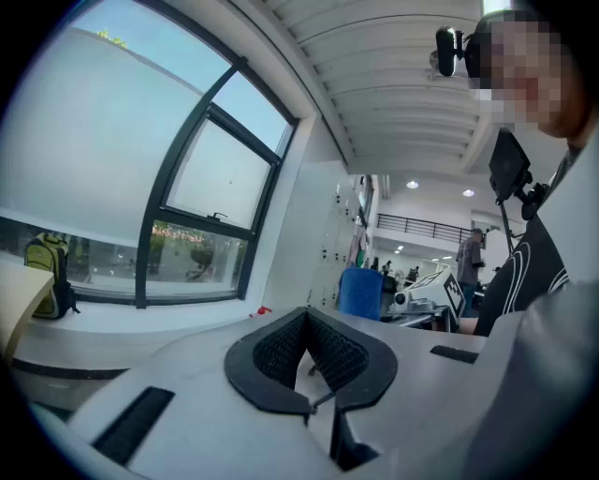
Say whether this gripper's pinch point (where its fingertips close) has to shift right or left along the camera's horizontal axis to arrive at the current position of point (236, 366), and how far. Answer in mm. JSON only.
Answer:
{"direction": "left", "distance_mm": 35}

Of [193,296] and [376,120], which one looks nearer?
[193,296]

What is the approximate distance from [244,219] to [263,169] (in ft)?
1.79

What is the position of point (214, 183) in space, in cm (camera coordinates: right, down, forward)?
(-71.3, -46.8, 100.3)

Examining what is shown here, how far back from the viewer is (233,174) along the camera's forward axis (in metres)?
1.10

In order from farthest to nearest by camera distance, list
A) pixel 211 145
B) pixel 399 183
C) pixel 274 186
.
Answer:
pixel 399 183, pixel 274 186, pixel 211 145

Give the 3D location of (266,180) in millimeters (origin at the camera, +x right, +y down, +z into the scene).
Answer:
(-364, -611, 1352)

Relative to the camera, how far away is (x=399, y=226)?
140.27 inches

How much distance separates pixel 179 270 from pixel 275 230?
3.039 feet

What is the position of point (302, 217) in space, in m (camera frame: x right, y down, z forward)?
(0.005, -0.196, 1.164)

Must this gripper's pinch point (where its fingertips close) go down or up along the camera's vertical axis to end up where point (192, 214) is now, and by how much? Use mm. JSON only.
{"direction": "up", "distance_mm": 249}

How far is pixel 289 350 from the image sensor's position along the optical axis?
8.1 cm

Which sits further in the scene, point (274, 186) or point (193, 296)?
point (274, 186)

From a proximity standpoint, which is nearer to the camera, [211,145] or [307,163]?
[211,145]

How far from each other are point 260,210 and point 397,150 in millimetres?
2093

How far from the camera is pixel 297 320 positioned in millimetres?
91

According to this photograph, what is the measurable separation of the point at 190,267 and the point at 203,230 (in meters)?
0.38

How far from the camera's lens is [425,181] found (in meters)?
3.17

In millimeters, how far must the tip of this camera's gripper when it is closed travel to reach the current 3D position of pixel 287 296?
1115

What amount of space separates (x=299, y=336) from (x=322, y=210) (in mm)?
1046

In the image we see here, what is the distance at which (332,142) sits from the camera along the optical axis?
1688mm

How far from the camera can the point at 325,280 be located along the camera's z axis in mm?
1299

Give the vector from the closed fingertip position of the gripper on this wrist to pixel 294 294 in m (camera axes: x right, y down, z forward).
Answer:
(-0.071, 0.390, 0.999)

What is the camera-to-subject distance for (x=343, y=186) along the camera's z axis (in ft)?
3.83

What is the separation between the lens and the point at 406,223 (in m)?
3.43

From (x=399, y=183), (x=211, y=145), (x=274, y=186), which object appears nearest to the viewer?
(x=211, y=145)

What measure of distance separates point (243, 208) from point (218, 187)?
0.984 feet
